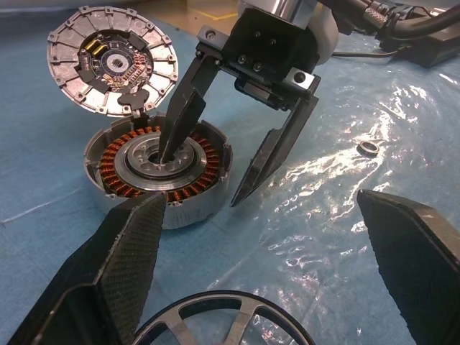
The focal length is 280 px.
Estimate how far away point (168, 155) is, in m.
0.180
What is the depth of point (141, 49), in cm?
21.6
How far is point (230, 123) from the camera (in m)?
0.271
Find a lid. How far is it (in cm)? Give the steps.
Position in the image: (112, 61)
Opposite edges: (48, 61), (177, 61)
Size in pixels = 177 − 48 = 129 px
True size ≈ 9.1 cm
Distance = focal length × true size ÷ size in pixels = 280 × 9.1 ÷ 129 = 19.8 cm
